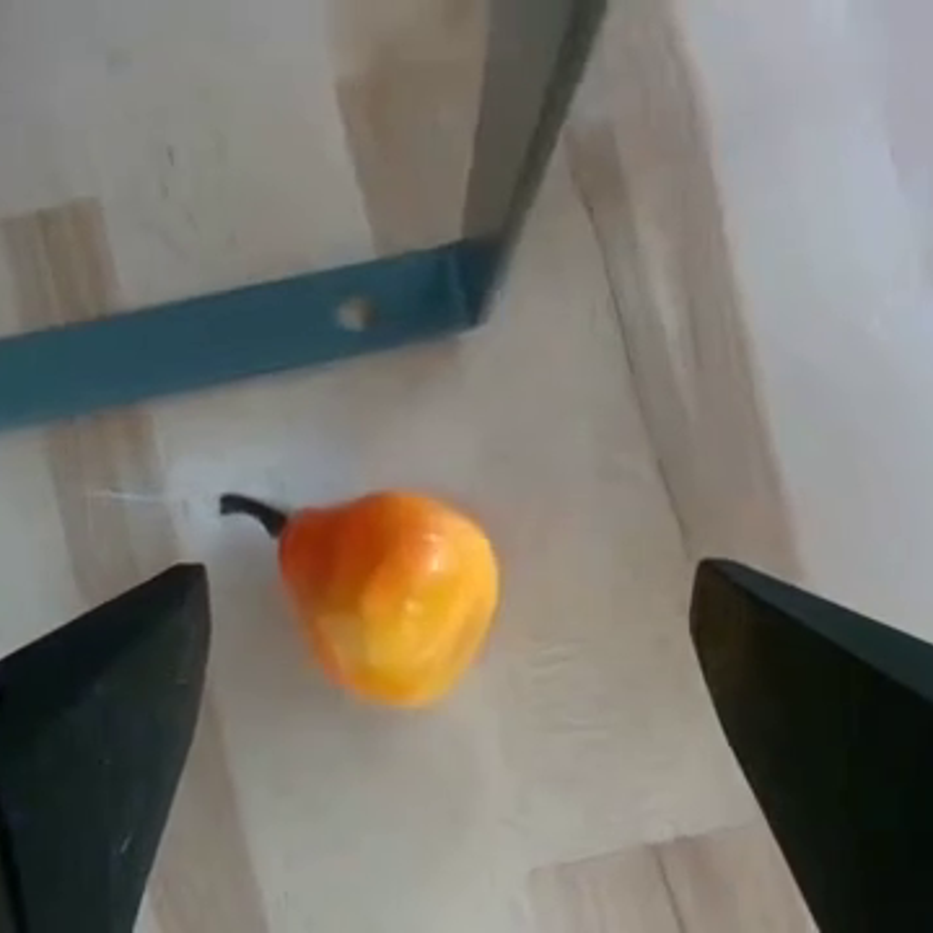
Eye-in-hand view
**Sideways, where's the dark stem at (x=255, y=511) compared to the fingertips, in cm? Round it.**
Looks like 3cm left.

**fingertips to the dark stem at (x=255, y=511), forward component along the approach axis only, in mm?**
35mm along the approach axis.

